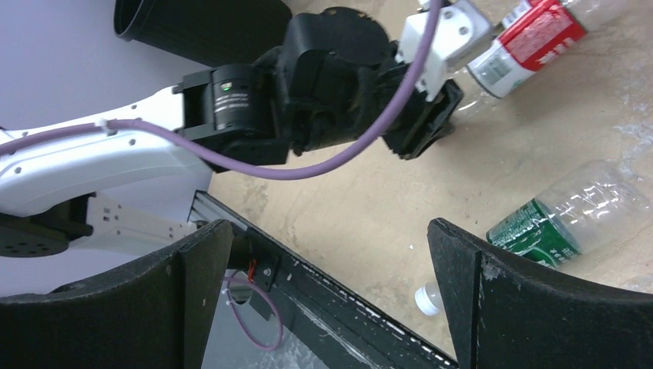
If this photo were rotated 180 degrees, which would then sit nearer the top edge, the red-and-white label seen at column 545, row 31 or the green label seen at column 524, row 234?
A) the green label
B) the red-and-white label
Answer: A)
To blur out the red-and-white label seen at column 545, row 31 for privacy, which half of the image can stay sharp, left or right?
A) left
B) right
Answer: A)
